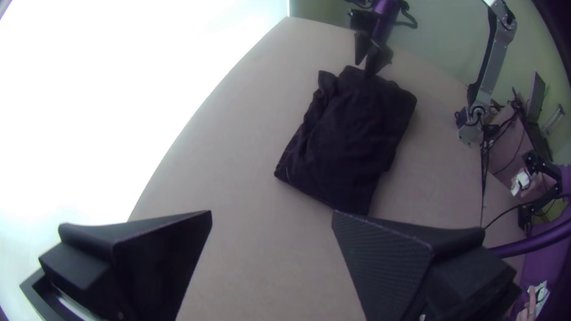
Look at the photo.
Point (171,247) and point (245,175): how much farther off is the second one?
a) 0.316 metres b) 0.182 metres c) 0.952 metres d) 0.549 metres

a

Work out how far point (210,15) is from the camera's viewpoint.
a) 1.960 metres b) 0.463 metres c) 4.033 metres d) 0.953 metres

b

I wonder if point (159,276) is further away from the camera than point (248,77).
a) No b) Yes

a

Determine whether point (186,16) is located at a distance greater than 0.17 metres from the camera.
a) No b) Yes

b

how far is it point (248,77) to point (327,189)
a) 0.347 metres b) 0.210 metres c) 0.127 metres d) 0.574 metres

a

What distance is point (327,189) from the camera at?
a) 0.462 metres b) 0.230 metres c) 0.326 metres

c

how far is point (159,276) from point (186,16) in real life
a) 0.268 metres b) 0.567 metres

b

